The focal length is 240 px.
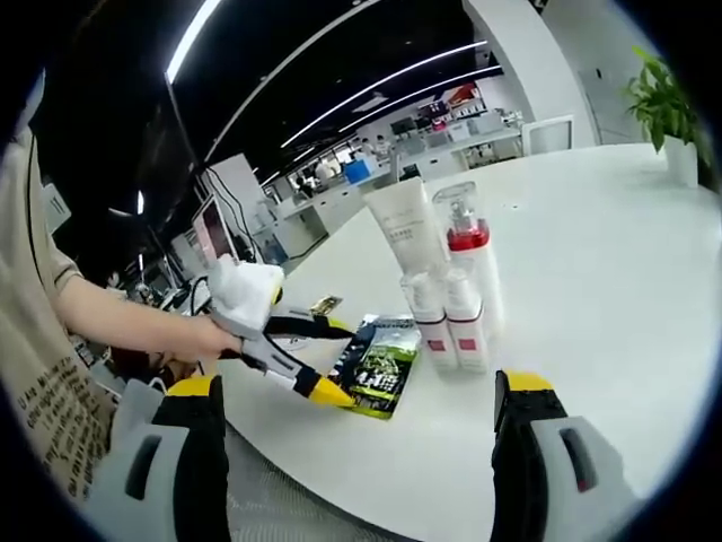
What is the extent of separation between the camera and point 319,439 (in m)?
0.22

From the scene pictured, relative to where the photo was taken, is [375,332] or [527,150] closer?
[375,332]

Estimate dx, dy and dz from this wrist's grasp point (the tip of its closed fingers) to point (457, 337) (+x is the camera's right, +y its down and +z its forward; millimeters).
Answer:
(74, 1, 58)

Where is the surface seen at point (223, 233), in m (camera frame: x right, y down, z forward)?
(-0.415, -0.116, 0.647)

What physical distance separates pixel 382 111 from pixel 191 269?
5336mm

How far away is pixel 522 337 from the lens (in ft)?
0.68

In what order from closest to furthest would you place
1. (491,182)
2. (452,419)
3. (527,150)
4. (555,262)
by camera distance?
(452,419)
(555,262)
(491,182)
(527,150)

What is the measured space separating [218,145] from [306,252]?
2708 millimetres

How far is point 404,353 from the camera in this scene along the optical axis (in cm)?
27.8

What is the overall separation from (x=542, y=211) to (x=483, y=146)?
4498 millimetres

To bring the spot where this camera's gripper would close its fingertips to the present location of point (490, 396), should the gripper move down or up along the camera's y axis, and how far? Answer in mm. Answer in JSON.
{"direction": "down", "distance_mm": 63}

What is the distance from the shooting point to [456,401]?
19.1 centimetres

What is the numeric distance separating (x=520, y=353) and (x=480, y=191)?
617 mm

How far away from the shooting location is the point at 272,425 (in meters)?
0.26

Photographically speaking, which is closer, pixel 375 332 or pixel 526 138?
pixel 375 332

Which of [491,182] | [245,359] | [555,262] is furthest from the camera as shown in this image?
[491,182]

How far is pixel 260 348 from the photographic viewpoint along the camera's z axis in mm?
223

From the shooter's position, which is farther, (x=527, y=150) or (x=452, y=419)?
(x=527, y=150)

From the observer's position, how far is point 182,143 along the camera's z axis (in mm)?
415

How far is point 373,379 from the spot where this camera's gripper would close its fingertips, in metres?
0.16

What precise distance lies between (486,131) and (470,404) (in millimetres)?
3102

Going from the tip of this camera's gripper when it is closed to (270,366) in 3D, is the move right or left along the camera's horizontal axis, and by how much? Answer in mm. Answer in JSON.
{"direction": "left", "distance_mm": 99}

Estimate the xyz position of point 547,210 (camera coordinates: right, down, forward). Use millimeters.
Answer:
(405, -128, 376)

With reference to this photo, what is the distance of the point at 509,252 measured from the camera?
1.121ft

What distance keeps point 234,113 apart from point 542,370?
4120 millimetres

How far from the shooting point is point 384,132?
4.73 meters

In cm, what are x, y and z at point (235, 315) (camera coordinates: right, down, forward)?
(-12.2, 4.5, 21.1)
